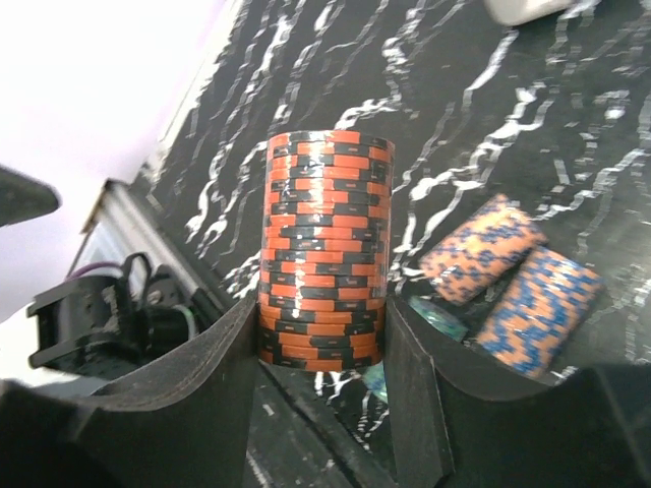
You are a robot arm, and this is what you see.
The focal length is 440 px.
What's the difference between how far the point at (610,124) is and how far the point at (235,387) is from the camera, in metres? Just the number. 0.163
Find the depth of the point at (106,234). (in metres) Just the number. 0.640
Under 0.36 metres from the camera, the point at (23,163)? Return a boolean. false
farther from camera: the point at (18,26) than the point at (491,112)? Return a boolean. true
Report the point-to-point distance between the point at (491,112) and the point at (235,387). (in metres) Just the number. 0.285
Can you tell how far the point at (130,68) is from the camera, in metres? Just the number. 0.587
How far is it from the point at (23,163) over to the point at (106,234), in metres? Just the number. 0.136
